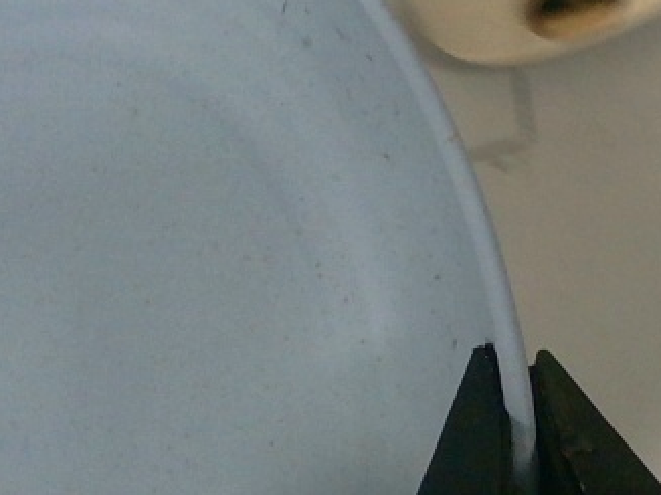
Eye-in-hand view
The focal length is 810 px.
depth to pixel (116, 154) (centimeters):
15.0
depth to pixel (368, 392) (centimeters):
12.2
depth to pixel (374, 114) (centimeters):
11.7
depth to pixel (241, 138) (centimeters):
13.6
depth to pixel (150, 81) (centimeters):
14.7
